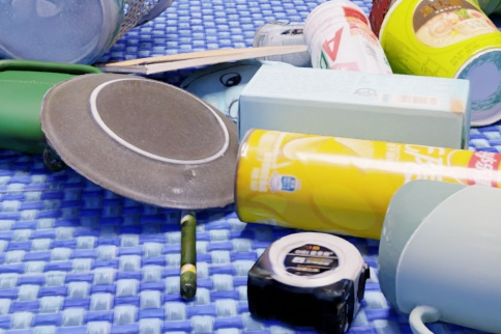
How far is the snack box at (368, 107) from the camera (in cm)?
73.6
